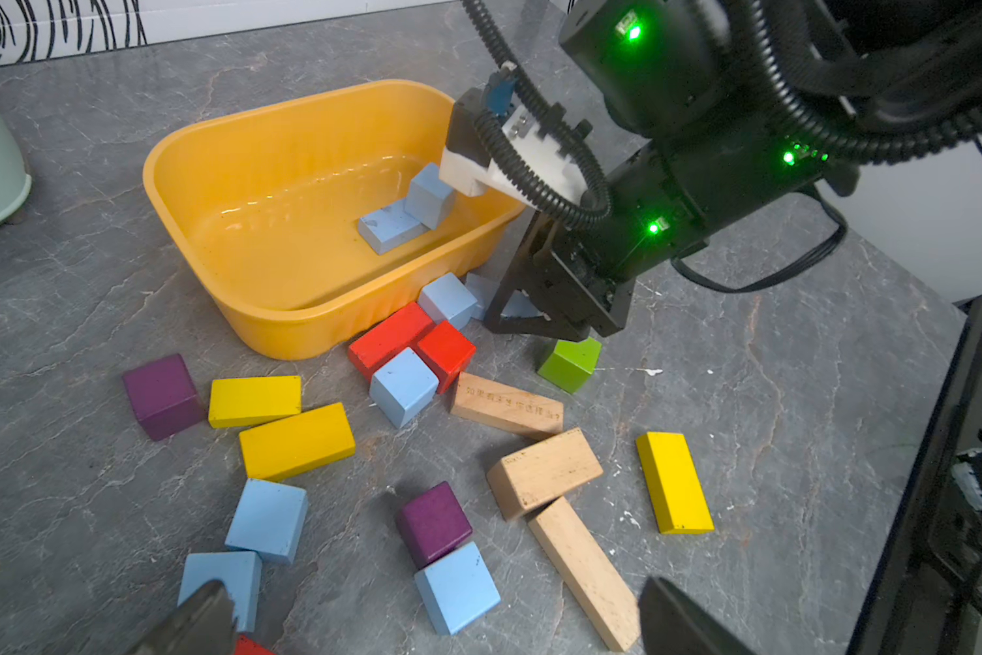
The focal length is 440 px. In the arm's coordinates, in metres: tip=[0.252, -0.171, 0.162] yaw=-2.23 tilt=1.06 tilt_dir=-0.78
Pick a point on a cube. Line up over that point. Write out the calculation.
Cube: pixel (456, 588)
Spot straight below the gripper: (366, 621)
Error right in the picture ~ 0.040 m
Error up in the picture ~ 0.012 m
Picture right, in the arm's axes = (cos(yaw), sin(yaw)) = (cos(-2.23), sin(-2.23)) = (-0.612, -0.790)
Picture up, in the arm's axes = (-sin(yaw), cos(yaw)) = (0.790, -0.612)
Move = error right * picture right + error up * picture up = 0.040 * (-0.612, -0.790) + 0.012 * (0.790, -0.612) = (-0.015, -0.039) m
Goal = tip + move = (0.252, -0.171) + (-0.015, -0.039) = (0.237, -0.210) m
Length of the move = sqrt((-0.015)**2 + (-0.039)**2) = 0.042 m
Lined up before moving (within 0.02 m)? 0.042 >= 0.02, so no
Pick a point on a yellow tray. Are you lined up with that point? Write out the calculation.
Yellow tray: pixel (218, 215)
Spot straight below the gripper: (366, 621)
Error right in the picture ~ -0.131 m
Error up in the picture ~ 0.243 m
Picture right, in the arm's axes = (cos(yaw), sin(yaw)) = (cos(-2.23), sin(-2.23)) = (-0.612, -0.790)
Picture up, in the arm's axes = (-sin(yaw), cos(yaw)) = (0.790, -0.612)
Move = error right * picture right + error up * picture up = -0.131 * (-0.612, -0.790) + 0.243 * (0.790, -0.612) = (0.272, -0.045) m
Goal = tip + move = (0.252, -0.171) + (0.272, -0.045) = (0.524, -0.216) m
Length of the move = sqrt(0.272**2 + (-0.045)**2) = 0.276 m
Lined up (within 0.02 m)? 0.276 >= 0.02, so no
